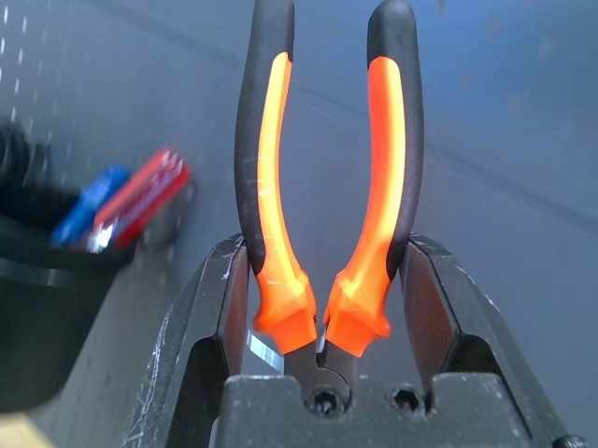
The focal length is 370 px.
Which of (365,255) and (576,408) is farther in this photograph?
(576,408)

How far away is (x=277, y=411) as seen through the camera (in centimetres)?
6.4

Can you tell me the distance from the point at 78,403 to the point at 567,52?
0.459 metres

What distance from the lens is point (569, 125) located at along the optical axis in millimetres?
166

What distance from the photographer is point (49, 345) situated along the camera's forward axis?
202 millimetres

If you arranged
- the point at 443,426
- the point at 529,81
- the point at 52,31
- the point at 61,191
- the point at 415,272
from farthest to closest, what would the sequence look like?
the point at 52,31
the point at 61,191
the point at 529,81
the point at 415,272
the point at 443,426

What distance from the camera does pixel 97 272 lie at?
0.641ft

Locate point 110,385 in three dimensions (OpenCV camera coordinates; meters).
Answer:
(-0.167, 0.148, 0.332)

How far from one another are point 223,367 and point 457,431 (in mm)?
55

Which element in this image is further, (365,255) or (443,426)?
(365,255)

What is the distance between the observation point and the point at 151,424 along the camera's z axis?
0.070 m

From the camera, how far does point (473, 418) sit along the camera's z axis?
6.5 cm

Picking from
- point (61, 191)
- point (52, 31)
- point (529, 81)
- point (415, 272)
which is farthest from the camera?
point (52, 31)

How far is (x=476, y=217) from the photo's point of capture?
18.7 centimetres

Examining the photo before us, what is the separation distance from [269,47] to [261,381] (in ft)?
0.323

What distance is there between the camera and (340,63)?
8.07 inches

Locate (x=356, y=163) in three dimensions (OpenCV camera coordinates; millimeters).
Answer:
(34, -33, 209)

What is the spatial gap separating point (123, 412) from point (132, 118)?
0.257 meters

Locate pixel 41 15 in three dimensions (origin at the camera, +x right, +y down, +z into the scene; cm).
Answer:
(-20.6, -16.7, 29.8)

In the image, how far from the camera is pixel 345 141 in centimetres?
21.0

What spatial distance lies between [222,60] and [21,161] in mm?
185

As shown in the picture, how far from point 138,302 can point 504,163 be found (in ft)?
0.899

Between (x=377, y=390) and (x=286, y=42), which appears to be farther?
(x=286, y=42)
